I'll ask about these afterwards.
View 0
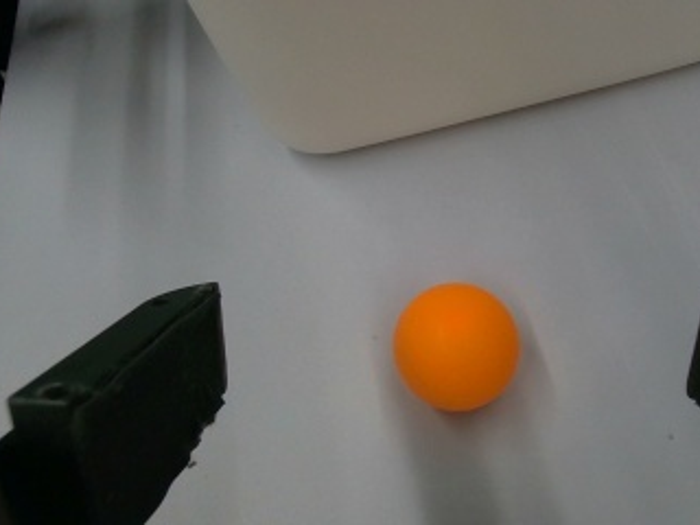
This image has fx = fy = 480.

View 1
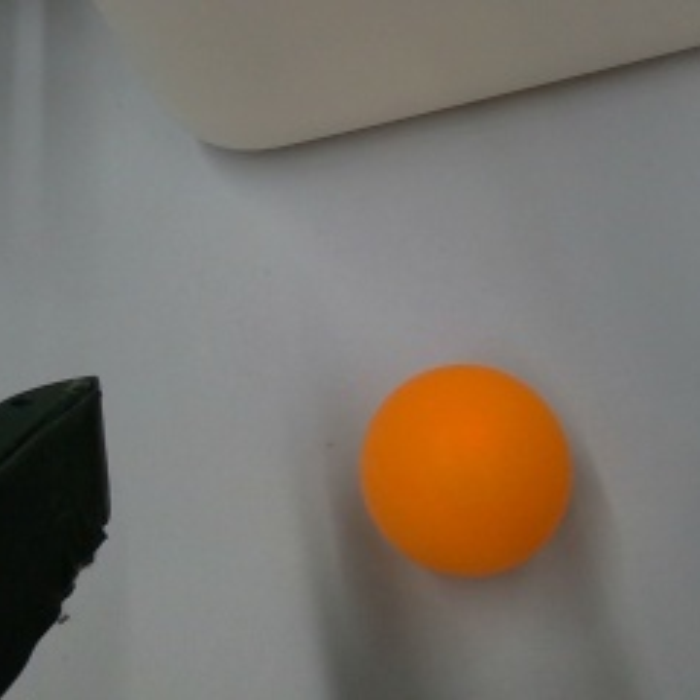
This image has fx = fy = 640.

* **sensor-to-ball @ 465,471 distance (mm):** 107
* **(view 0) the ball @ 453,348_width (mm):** 39
